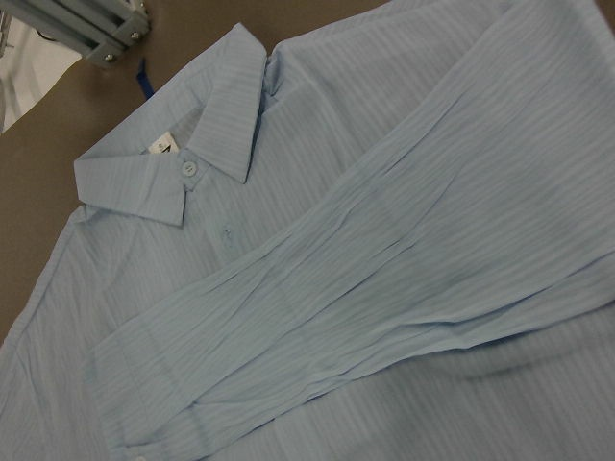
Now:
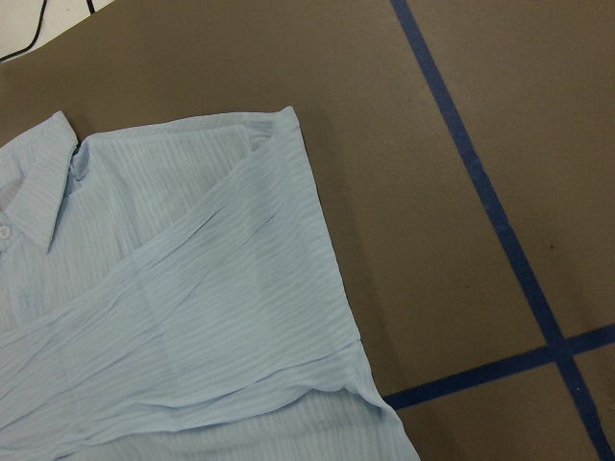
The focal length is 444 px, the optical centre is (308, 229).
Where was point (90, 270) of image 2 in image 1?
[304, 190]
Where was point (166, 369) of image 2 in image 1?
[430, 283]
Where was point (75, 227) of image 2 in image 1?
[276, 146]
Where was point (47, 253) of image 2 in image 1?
[244, 182]
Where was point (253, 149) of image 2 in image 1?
[503, 10]
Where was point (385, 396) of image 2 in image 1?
out of view
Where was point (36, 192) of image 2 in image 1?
[220, 119]
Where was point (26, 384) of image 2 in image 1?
[245, 326]
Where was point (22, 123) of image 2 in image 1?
[190, 50]
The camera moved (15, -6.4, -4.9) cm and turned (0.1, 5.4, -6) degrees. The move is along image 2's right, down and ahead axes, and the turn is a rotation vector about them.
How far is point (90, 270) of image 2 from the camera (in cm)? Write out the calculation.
Same point in image 1: (304, 190)
Lens distortion: small
Corrected for the turn = (304, 190) rotated by (-0.1, -5.4, 6) degrees = (266, 188)
Parallax in x = 266 - 90 = 176 px
Pixels from centre = 266 - 308 = -42 px
Depth = (focal length * move right - pixels from centre * move ahead) / parallax = (444 * 15 - (-42) * (-4.9)) / 176 = (6660 - 205.8) / 176 = 6454.2 / 176 = 36.7 cm
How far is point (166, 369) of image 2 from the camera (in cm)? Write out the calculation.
Same point in image 1: (430, 283)
Lens distortion: small
Corrected for the turn = (430, 283) rotated by (-0.1, -5.4, 6) degrees = (380, 293)
Parallax in x = 380 - 166 = 214 px
Pixels from centre = 380 - 308 = 72 px
Depth = (focal length * move right - pixels from centre * move ahead) / parallax = (444 * 15 - 72 * (-4.9)) / 214 = (6660 - (-352.8)) / 214 = 7012.8 / 214 = 32.8 cm
